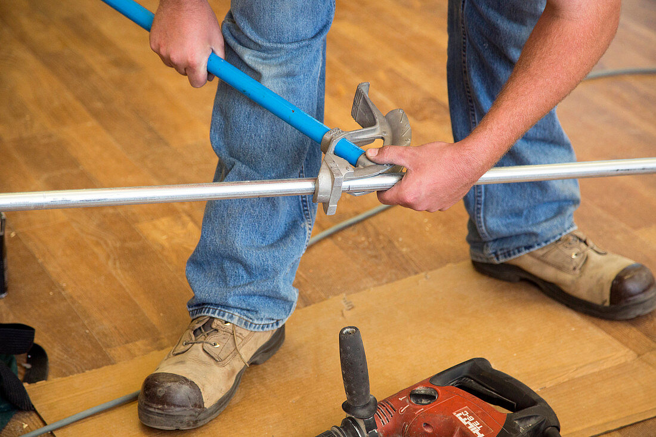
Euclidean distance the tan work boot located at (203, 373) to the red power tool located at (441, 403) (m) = 0.34
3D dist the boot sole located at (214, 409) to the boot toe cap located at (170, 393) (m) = 0.08
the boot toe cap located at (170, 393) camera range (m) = 1.36
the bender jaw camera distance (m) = 1.31
